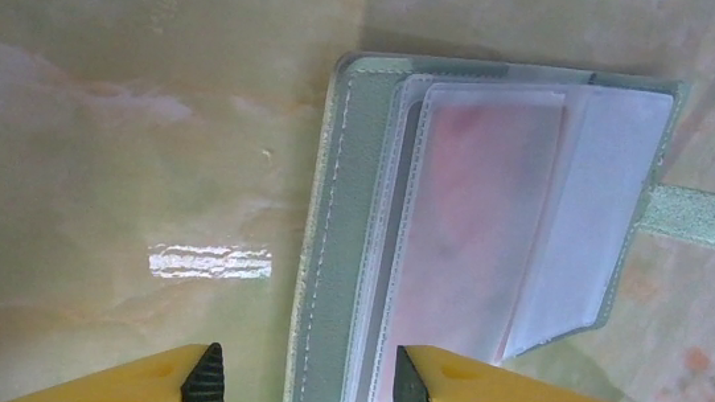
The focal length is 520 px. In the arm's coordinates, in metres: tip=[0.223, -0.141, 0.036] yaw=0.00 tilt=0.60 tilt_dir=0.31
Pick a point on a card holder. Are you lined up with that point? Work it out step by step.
Card holder: pixel (473, 257)
Spot straight below the gripper: (241, 273)
Gap right in the picture: about 0.068 m
Gap up in the picture: about -0.011 m (as if seen from straight overhead; perspective puts the point's pixel above the landing spot)
Picture right, in the arm's axes = (cos(yaw), sin(yaw)) = (cos(0.00), sin(0.00)) = (1.000, 0.000)
Picture up, in the arm's axes = (-sin(yaw), cos(yaw)) = (0.000, 1.000)
Move = gap right * picture right + gap up * picture up = 0.068 * (1.000, 0.000) + (-0.011) * (0.000, 1.000) = (0.068, -0.011) m
Target = tip + move = (0.223, -0.141) + (0.068, -0.011) = (0.291, -0.152) m
Distance to move = sqrt(0.068^2 + (-0.011)^2) = 0.069 m
Lined up (within 0.02 m)? 0.069 >= 0.02, so no
